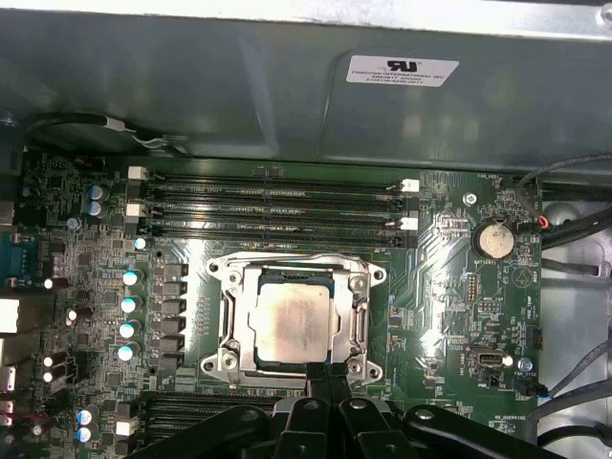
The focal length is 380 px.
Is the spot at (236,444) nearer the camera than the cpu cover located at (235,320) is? yes
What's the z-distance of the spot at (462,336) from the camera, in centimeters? Looks like 21.8 cm.
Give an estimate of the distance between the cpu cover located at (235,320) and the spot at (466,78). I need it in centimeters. About 16.1 cm apart.
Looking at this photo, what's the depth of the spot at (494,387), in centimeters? Roughly 21.5 cm.
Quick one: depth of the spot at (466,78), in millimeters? Around 113 mm.
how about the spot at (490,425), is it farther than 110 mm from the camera yes
